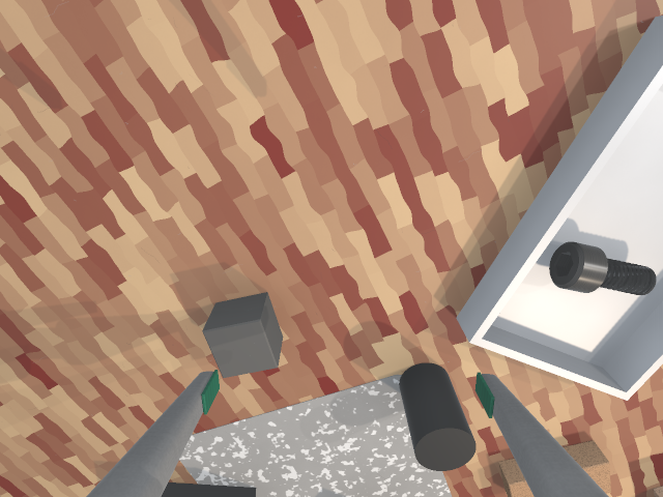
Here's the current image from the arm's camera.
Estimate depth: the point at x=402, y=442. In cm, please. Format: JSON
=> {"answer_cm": 34.4}
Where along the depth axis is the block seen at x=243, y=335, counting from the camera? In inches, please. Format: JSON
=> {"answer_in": 10.0}
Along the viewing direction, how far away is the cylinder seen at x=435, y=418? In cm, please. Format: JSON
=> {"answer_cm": 26.0}
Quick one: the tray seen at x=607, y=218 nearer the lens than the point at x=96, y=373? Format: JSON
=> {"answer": true}
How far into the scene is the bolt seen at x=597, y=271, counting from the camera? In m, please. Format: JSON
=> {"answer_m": 0.240}
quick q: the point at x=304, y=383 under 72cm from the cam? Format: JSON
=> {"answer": true}
